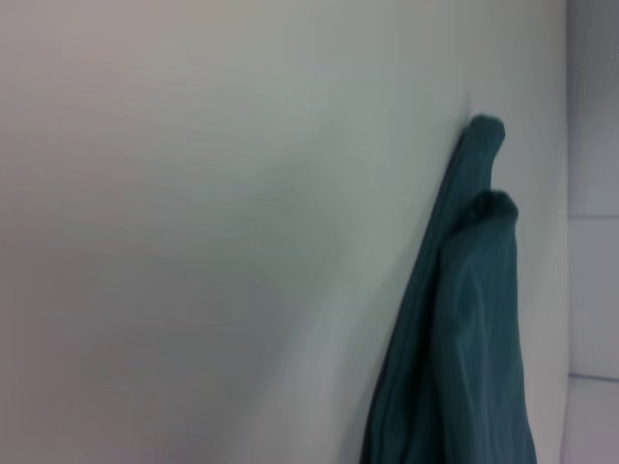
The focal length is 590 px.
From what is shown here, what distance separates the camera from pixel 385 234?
20.1cm

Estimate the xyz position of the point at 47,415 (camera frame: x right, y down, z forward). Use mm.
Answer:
(-36, 25, 83)

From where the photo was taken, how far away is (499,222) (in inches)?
10.86

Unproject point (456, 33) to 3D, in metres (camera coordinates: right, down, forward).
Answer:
(0.073, -0.097, 0.284)

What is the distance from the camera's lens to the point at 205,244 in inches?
4.34

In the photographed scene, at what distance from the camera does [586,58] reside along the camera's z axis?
2.775ft

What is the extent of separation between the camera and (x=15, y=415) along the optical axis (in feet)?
0.259

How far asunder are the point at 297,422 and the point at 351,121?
8.5 centimetres

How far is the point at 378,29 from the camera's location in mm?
190

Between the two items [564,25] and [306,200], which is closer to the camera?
[306,200]

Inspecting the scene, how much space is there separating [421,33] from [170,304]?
0.172 meters

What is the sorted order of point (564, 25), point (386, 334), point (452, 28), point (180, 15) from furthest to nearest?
1. point (564, 25)
2. point (452, 28)
3. point (386, 334)
4. point (180, 15)

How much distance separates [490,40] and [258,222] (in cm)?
29.0

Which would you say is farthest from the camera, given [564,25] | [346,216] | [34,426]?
[564,25]

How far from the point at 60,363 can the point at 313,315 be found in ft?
0.261

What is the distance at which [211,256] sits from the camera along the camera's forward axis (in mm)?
112

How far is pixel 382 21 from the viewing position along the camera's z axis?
192mm

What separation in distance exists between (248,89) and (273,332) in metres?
0.054

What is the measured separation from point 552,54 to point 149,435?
2.335 feet

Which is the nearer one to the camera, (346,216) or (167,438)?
(167,438)

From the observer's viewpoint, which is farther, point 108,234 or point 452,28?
point 452,28

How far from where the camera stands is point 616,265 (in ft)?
3.317

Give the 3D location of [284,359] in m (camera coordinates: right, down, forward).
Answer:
(-0.004, 0.029, 0.140)
